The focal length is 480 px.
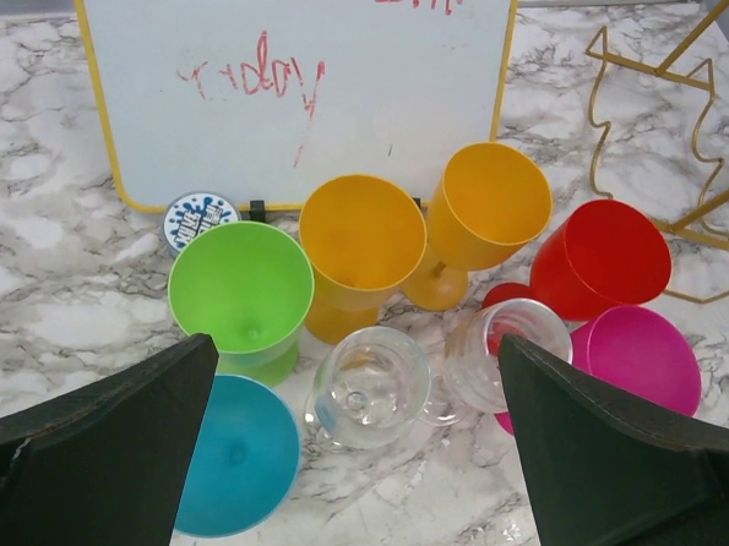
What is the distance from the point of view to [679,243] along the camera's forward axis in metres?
0.560

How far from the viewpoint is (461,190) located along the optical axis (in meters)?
0.390

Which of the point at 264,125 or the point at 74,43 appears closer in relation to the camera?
the point at 264,125

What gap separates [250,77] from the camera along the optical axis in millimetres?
407

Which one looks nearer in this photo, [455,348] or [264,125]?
[455,348]

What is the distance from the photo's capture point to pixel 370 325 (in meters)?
0.460

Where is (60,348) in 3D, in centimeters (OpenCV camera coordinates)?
(-25.8, 6.4, 41.1)

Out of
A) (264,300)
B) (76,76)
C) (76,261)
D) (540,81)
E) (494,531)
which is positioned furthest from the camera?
(540,81)

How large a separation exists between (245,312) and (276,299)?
0.106 feet

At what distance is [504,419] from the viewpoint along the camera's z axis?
1.450 feet

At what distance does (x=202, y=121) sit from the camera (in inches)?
16.40

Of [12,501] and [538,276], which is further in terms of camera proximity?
[538,276]

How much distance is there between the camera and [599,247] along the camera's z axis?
1.248 feet

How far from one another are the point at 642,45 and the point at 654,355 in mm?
563

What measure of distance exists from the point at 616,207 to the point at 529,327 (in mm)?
121

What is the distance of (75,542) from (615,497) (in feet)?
0.298

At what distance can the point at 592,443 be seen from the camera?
84mm

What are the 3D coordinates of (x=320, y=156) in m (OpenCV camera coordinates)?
(-0.040, -0.108, 0.446)

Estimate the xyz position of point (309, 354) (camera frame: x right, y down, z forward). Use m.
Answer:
(-0.050, 0.075, 0.442)

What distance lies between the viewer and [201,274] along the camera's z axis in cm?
31.0

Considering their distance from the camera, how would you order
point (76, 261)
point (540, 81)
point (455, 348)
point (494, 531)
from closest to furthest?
point (455, 348)
point (494, 531)
point (76, 261)
point (540, 81)

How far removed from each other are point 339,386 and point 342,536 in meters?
0.194

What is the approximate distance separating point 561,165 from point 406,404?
425 mm
